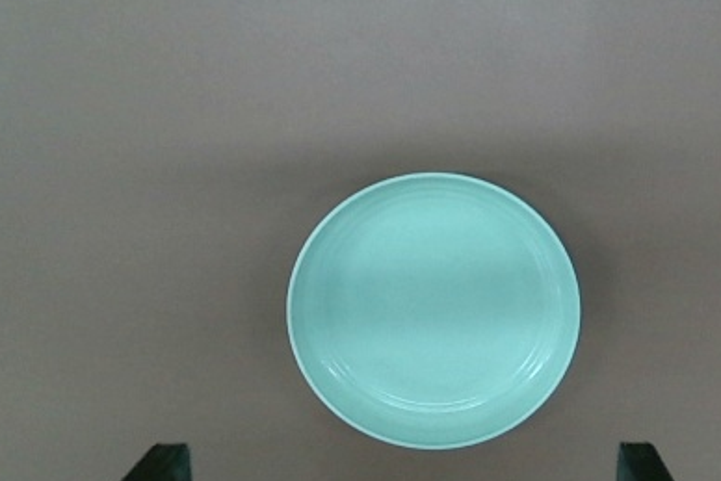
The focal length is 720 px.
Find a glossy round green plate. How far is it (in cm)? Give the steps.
Location: (435, 288)
Edges: (288, 311), (578, 311)
Size in the image = 578 - 288 = 290 px
True size ≈ 19.5 cm
Distance = focal length · true size / size in the image = 720 · 19.5 / 290 = 48.4 cm
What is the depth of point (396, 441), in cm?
49.8
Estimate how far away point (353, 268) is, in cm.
49.7
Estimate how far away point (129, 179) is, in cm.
48.8
